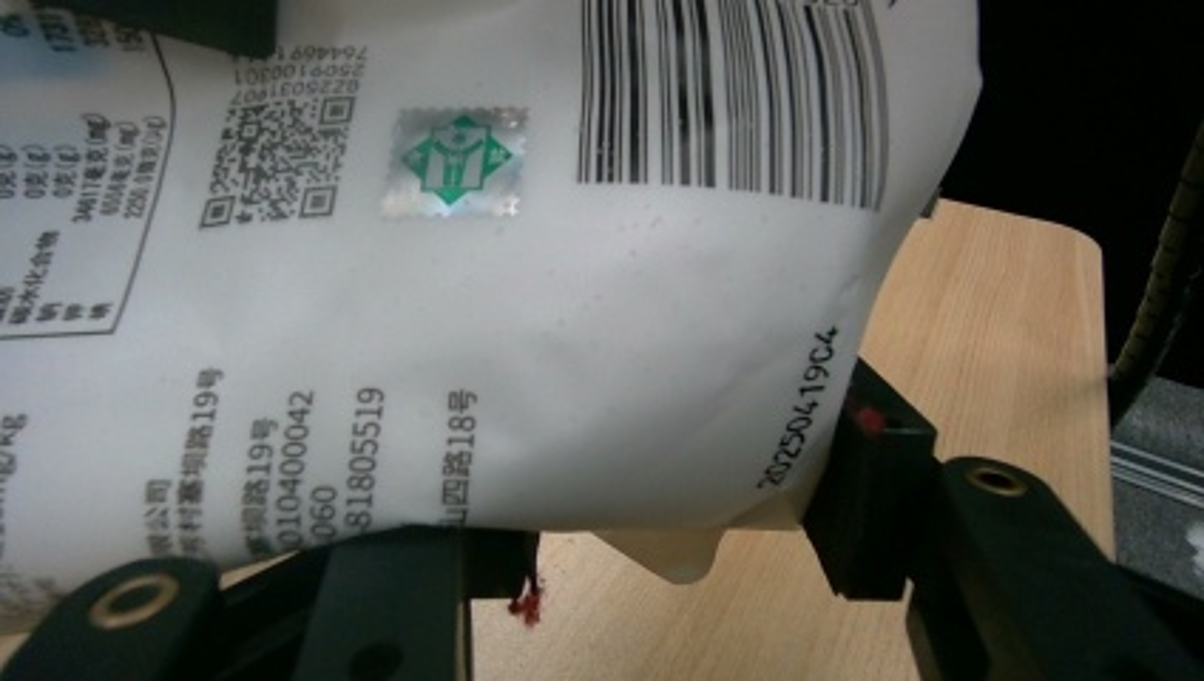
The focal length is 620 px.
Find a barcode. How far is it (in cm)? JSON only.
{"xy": [734, 92], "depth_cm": 5.7}
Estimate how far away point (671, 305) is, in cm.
5.5
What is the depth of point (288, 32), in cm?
5.9
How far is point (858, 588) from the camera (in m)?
0.07
